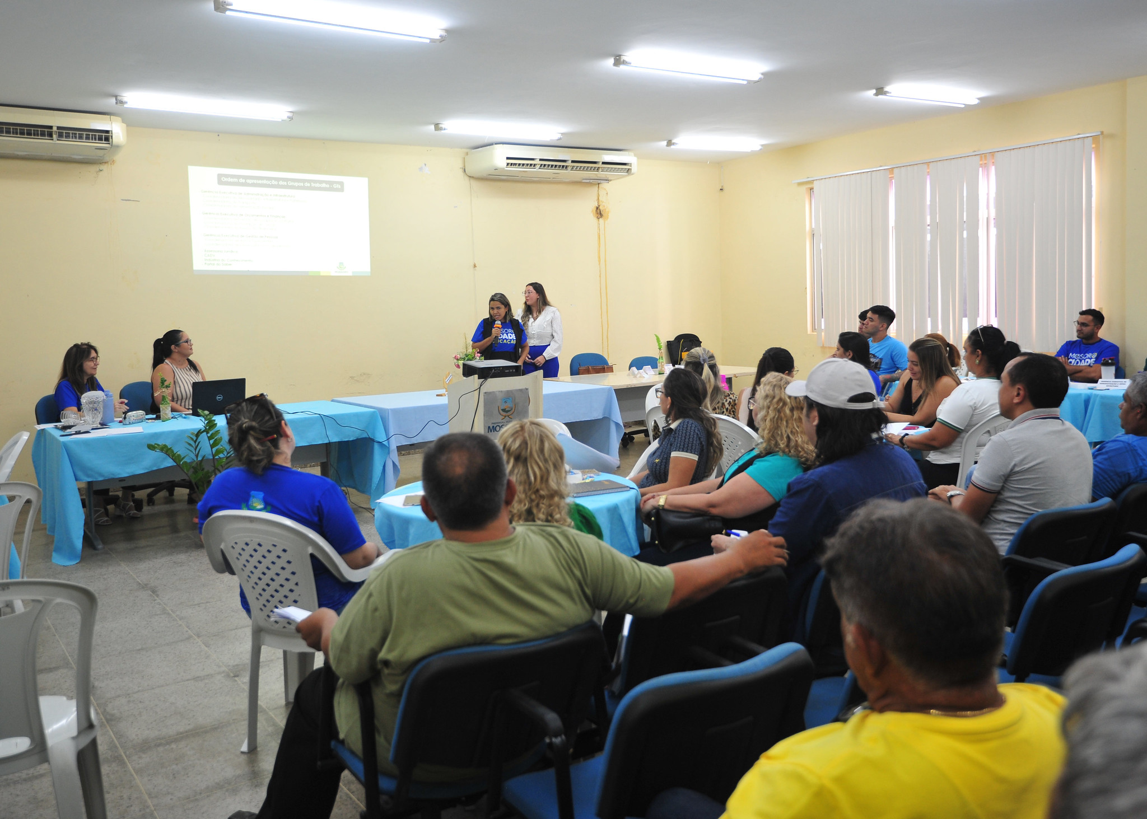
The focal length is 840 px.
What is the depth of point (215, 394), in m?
5.770
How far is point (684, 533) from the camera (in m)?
2.873
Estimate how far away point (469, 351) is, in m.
8.133
